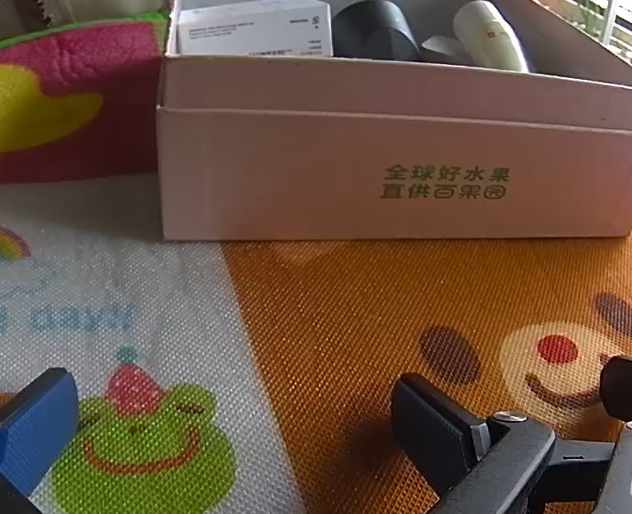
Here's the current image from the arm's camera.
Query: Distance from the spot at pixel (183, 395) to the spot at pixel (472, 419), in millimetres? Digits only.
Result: 83
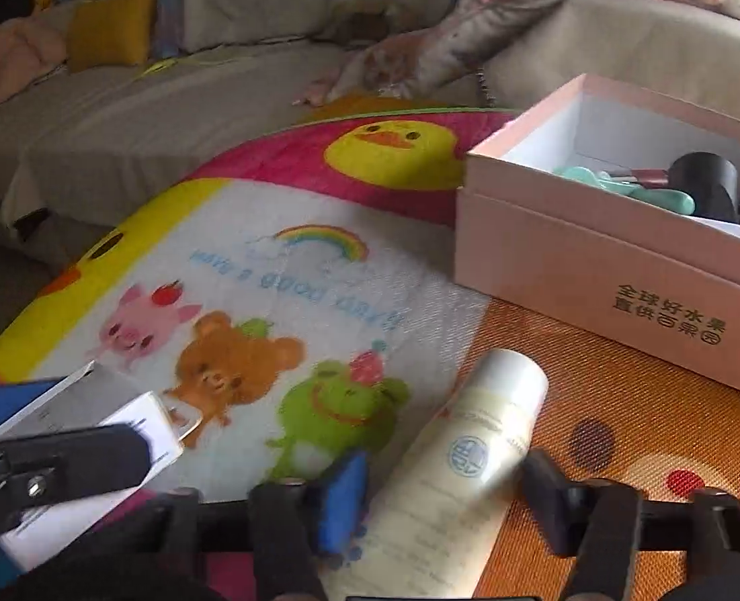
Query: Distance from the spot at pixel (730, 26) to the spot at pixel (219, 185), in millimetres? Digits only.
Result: 456
